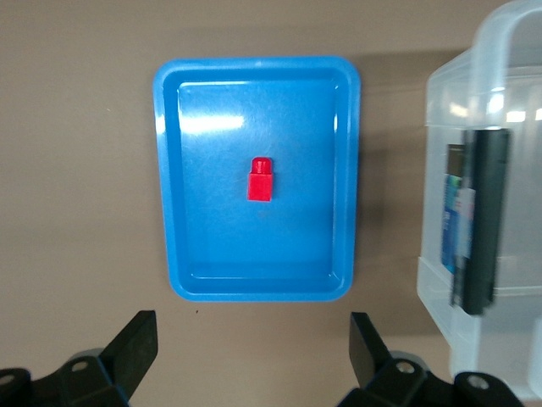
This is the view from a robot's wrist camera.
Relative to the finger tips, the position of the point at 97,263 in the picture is higher.
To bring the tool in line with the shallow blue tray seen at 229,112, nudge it left.
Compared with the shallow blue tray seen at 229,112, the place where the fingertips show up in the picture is lower.
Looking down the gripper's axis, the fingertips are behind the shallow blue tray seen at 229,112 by 29.8 centimetres.
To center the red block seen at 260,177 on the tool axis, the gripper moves 0.8 centimetres left and 7.7 centimetres up.
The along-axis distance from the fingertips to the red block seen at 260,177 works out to 27.8 centimetres.
